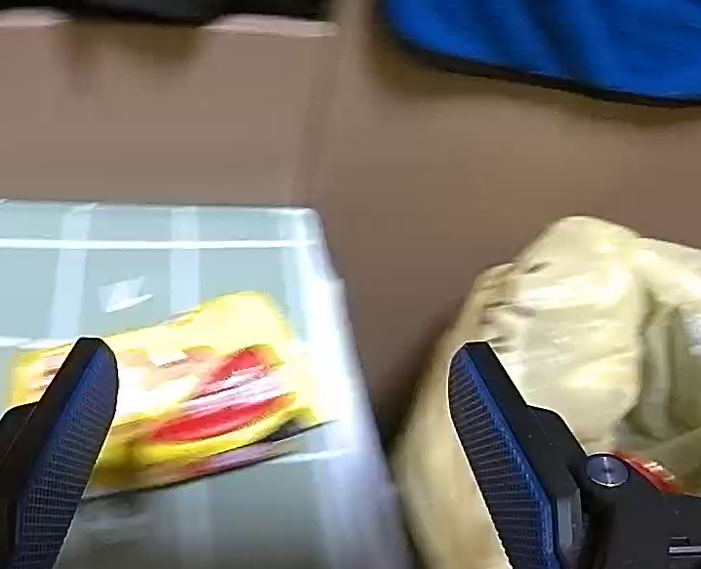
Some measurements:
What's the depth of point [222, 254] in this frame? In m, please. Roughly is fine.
That's 0.26 m.

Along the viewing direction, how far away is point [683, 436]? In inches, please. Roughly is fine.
It's 14 in away.

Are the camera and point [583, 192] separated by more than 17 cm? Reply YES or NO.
YES

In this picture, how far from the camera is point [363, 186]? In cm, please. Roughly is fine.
31 cm, roughly.

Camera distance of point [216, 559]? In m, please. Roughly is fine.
Somewhere near 0.18 m.

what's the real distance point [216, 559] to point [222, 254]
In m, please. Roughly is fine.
My estimate is 0.13 m.

